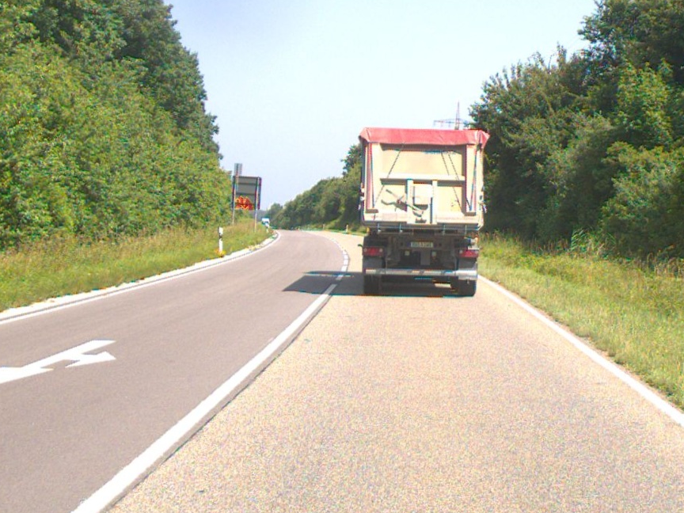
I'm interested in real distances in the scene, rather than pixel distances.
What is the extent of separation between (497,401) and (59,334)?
7.41m

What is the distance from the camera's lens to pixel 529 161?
61.3 meters

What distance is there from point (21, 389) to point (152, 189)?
4776 cm

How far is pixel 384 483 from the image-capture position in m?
7.63

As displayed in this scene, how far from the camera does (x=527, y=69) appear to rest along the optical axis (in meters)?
67.5

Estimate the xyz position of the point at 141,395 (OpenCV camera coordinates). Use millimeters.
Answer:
(-1731, 1141, 11288)

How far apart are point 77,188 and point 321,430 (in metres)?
33.5

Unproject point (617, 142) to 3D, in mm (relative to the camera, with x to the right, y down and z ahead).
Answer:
(9551, -3781, 43687)

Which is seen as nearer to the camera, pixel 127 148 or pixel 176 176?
pixel 127 148

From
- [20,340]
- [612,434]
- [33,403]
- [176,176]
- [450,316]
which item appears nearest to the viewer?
[612,434]

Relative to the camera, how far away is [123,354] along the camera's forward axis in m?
14.7

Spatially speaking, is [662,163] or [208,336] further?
[662,163]

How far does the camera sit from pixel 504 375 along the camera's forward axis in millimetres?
13165

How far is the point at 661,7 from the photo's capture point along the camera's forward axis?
176 ft

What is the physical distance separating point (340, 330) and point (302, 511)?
11428mm

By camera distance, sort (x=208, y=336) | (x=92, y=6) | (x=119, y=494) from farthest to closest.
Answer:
(x=92, y=6) → (x=208, y=336) → (x=119, y=494)

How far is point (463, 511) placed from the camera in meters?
6.93

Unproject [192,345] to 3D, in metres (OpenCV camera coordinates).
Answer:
(-1.79, 1.02, 15.66)

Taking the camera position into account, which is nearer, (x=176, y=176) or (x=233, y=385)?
(x=233, y=385)

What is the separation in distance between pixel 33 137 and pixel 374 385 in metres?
29.3

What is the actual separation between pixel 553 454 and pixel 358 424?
69.3 inches

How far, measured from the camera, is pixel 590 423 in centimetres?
1000

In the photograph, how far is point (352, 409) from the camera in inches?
420
